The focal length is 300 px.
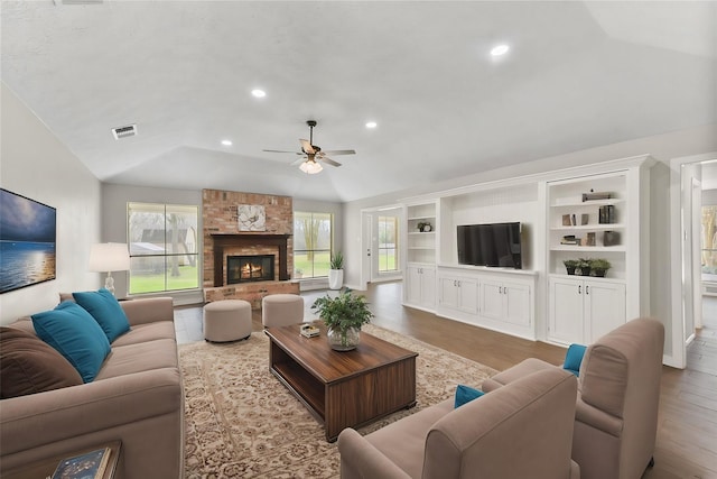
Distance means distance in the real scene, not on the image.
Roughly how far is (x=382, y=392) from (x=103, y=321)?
2.52 meters

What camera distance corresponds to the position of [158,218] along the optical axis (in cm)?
651

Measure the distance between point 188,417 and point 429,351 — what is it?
8.66 ft

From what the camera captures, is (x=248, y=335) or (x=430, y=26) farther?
(x=248, y=335)

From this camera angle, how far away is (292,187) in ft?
24.9

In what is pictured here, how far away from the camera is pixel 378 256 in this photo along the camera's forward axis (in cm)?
1001

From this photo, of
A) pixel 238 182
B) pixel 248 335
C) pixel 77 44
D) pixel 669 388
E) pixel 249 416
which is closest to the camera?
pixel 77 44

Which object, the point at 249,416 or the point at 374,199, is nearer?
the point at 249,416

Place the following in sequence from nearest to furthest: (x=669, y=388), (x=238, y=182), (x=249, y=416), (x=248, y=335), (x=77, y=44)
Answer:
(x=77, y=44)
(x=249, y=416)
(x=669, y=388)
(x=248, y=335)
(x=238, y=182)

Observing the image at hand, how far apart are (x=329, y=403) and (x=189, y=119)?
3852 millimetres

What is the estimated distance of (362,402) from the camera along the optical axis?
2283 mm

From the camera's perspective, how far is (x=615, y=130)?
3.57 meters

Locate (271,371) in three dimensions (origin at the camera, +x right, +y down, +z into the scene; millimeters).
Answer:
(-922, 1404, 3174)

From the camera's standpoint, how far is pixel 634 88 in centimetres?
304

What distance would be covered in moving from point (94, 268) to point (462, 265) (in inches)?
212

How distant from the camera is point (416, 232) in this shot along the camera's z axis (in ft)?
21.0

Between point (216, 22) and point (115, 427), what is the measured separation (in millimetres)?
2491

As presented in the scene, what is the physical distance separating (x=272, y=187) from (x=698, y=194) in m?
7.84

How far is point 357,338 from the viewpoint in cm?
265

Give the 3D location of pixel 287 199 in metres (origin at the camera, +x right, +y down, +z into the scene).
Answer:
(-1.88, -1.06, 7.89)

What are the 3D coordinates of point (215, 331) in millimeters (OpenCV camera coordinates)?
(-1928, 1240, 4035)

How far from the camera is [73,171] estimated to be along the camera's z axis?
3908 mm

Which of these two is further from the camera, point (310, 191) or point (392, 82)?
point (310, 191)
